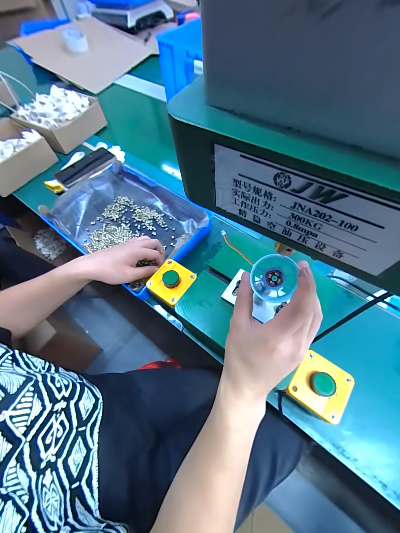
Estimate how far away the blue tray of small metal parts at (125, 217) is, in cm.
49.4
